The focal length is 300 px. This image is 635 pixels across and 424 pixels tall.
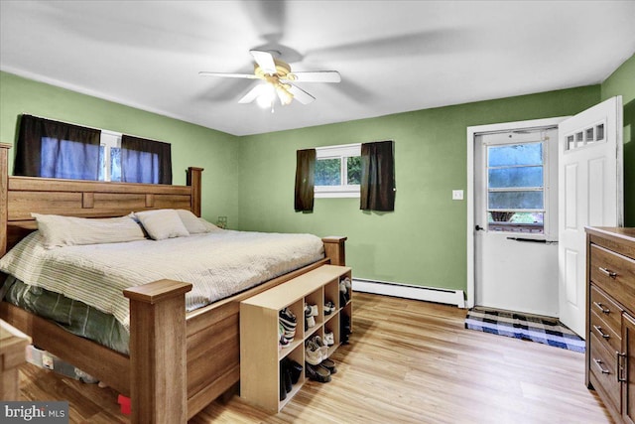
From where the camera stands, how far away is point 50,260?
6.70 feet

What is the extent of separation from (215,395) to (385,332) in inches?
63.7

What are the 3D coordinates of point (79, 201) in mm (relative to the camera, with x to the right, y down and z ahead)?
(-2378, -109, 3043)

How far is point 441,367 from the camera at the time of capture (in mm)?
2186

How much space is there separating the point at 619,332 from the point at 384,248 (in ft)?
8.39

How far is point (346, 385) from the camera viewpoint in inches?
77.9

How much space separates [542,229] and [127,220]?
14.2ft

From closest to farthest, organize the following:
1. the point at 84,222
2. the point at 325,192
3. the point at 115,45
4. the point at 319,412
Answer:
the point at 319,412
the point at 115,45
the point at 84,222
the point at 325,192

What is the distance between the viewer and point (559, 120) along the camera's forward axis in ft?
10.00

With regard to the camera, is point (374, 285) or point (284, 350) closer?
point (284, 350)

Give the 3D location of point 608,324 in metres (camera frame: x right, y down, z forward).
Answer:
(1.55, 0.60, 1.62)

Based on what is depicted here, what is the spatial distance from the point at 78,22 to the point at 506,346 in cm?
395

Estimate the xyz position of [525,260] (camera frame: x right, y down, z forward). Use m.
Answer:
(2.24, 0.52, 3.27)

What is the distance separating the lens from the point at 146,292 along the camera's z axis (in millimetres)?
1248

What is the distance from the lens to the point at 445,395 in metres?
1.88

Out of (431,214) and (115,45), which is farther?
(431,214)

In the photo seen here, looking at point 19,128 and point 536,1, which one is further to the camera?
point 19,128

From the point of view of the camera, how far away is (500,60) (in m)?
2.47

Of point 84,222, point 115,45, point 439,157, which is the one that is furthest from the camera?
point 439,157

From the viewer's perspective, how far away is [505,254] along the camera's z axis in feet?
11.0

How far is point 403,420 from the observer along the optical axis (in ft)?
5.45

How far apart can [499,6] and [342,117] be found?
94.1 inches

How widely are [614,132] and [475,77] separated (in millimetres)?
1137
